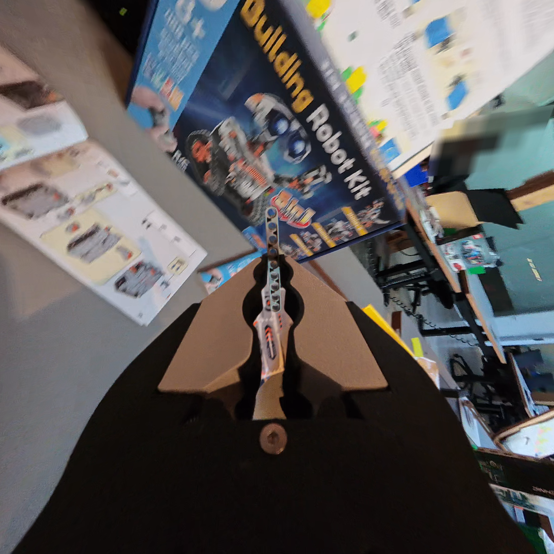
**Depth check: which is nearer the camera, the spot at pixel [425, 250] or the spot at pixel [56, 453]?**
spot at pixel [56, 453]

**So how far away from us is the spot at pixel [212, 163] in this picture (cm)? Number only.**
31.2

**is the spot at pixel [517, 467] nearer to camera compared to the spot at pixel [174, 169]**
No.

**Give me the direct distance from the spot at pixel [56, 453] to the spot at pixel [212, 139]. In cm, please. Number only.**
34.5

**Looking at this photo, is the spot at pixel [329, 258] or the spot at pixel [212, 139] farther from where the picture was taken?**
spot at pixel [329, 258]

